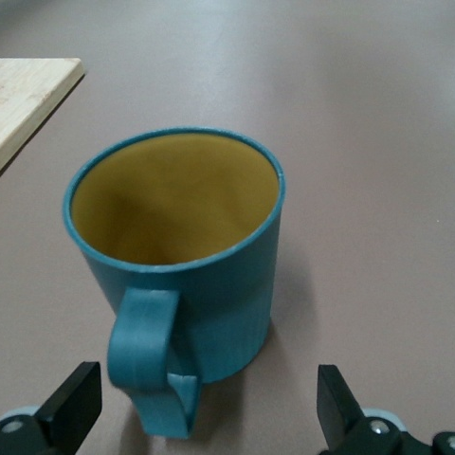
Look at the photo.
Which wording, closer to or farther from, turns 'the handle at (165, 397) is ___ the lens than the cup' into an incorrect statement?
Farther from

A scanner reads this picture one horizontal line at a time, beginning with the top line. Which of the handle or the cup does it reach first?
The cup

